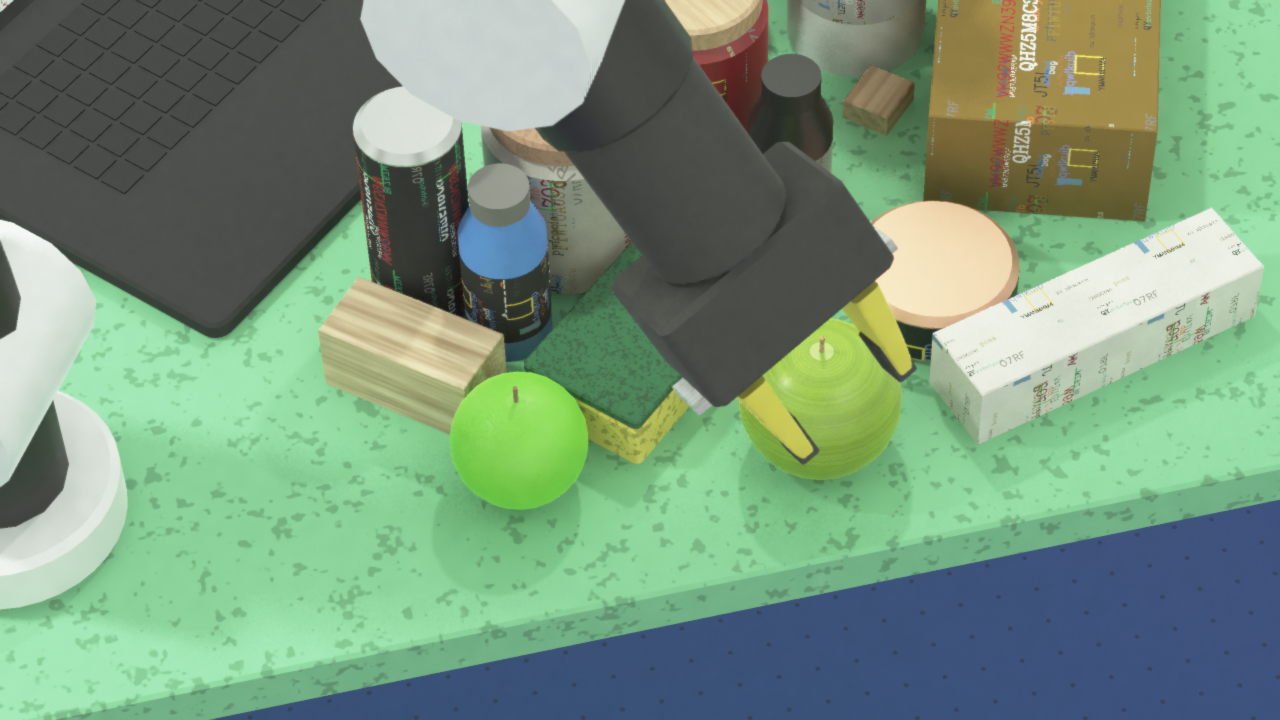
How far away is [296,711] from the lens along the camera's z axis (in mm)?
2699

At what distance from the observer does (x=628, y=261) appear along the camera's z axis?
175.3 cm

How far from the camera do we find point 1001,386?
1691mm

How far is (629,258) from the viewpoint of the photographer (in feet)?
5.756

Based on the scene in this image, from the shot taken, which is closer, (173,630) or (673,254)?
(673,254)

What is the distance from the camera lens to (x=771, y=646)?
2.728 metres

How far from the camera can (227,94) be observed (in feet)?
6.114

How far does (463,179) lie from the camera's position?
1706mm

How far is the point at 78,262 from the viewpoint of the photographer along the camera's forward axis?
1.800 metres

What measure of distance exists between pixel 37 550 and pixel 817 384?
38.0cm

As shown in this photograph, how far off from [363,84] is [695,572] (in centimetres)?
36.3

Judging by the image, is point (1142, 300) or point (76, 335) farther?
point (1142, 300)

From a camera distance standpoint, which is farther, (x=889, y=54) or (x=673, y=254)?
(x=889, y=54)

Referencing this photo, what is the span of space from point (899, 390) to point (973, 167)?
164 mm

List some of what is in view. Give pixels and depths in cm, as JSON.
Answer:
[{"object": "box", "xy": [1094, 325], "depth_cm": 171.3}]

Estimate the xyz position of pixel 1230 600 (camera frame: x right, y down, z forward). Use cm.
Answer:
(46.9, 19.1, 274.7)

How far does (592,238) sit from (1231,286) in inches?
12.67

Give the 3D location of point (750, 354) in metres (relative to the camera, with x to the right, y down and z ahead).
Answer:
(0.043, -0.002, 1.361)
